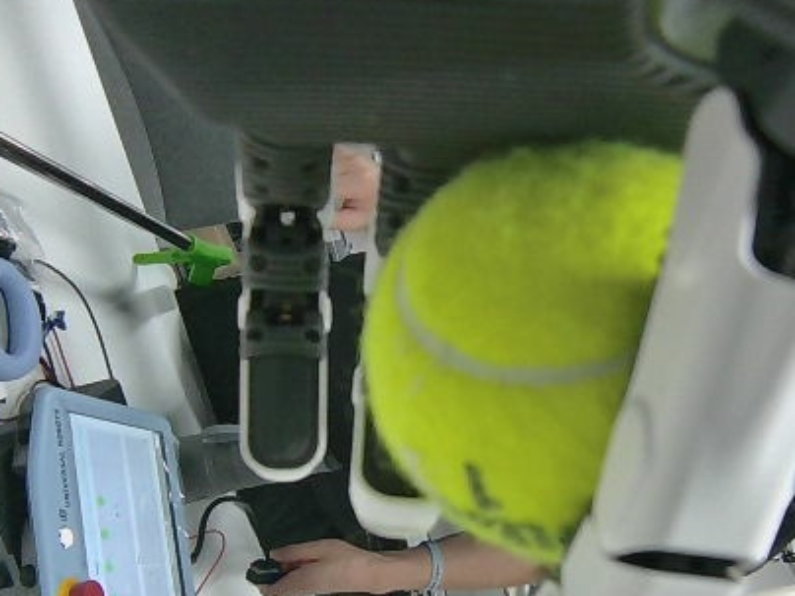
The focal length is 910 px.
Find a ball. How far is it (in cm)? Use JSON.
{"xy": [508, 307], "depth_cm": 10.2}
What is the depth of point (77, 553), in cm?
71.6
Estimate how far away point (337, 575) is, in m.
1.173
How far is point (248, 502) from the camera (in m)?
1.288
